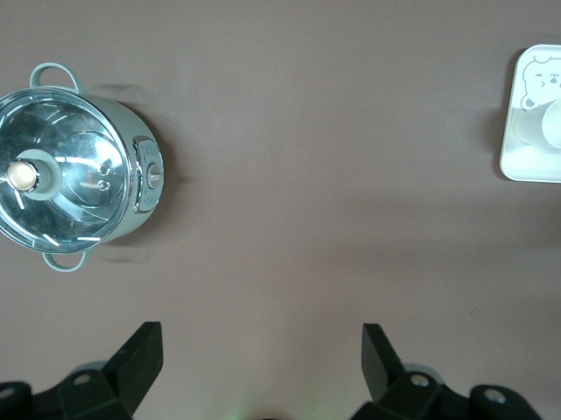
**Question:** does the point at <138, 402> sit closer to the lens than the point at <217, 391> does
**Answer:** Yes

**Question:** Which is closer to the camera if you compare the point at <31, 212> and the point at <367, 339>?
**Answer:** The point at <367, 339>

**Question:** What's the camera's distance to the point at <493, 146>? A rough figure will do. Write numbers in words.
**Answer:** Fifty-eight centimetres

**Question:** Tell me how far into the scene the point at <479, 279> sits, measured from the camera. A rough figure will do. Write numbers in words.
**Answer:** Sixty-two centimetres

**Question:** dist the point at <31, 212> to the point at <138, 402>? A rough figure will do. Write numbers in words.
**Answer:** Fifty-three centimetres

**Question:** Can you tell how far the point at <457, 334> is from the camera? A rough figure will do. Write numbers in words.
**Answer:** Sixty-four centimetres

**Question:** Kindly provide the distance between the point at <457, 334> and the point at <479, 279>. A rough figure will do. Write numbers in words.
**Answer:** Twelve centimetres

